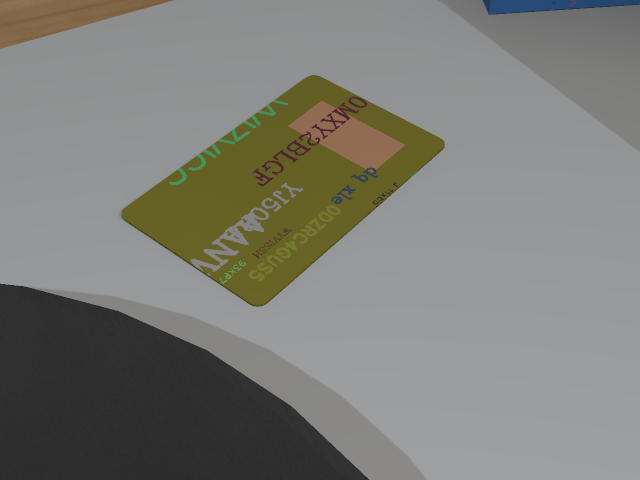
Input: Which is farther away in this picture, pixel x=126, y=451 or pixel x=475, y=258? Answer in JSON.
Output: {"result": "pixel x=475, y=258"}
Input: Say how far pixel x=475, y=258 is from the card @ x=282, y=187. Report lengths in inches. Answer in JSON.
Output: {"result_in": 2.3}
Input: Can you estimate how far pixel x=474, y=241 is from pixel x=413, y=385? Report lengths in inches. Answer in JSON.
Output: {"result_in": 2.1}
Input: i need the depth for pixel x=474, y=241
Report lengths in inches. Answer in JSON.
Output: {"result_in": 11.0}
Input: Find the distance between pixel x=46, y=423 and the camera. Report lengths in inches. Answer in JSON.
Output: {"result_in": 8.3}
